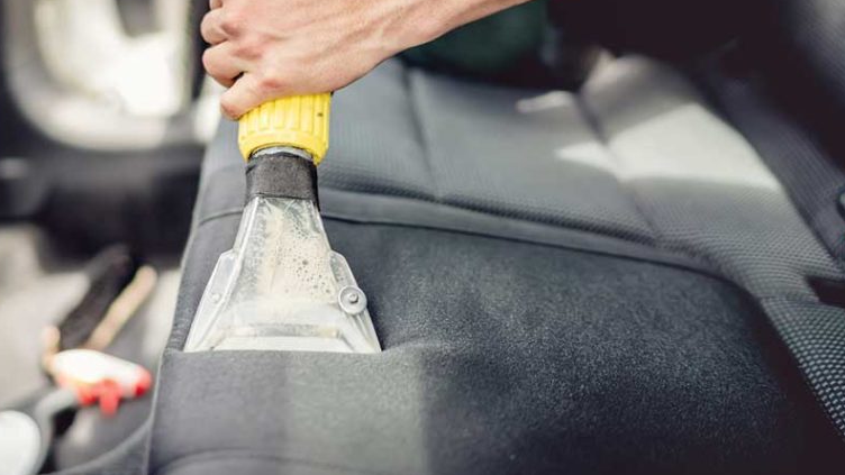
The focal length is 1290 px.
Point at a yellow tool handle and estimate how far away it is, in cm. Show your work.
Position in the image: (288, 126)
Edges: (236, 134), (329, 119)
Apparent size = sqrt((329 - 236)^2 + (134 - 119)^2) = 94 px
Physical size ≈ 5.6 cm
Distance = focal length * physical size / apparent size = 1290 * 5.6 / 94 = 76.9 cm
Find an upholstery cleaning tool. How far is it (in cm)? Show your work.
Position in the image: (284, 247)
Edges: (281, 347), (284, 99)
Apparent size = sqrt((284 - 281)^2 + (347 - 99)^2) = 248 px
Physical size ≈ 14.3 cm
Distance = focal length * physical size / apparent size = 1290 * 14.3 / 248 = 74.4 cm
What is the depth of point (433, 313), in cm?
74.2
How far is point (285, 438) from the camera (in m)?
0.644
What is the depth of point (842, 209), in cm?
91.7
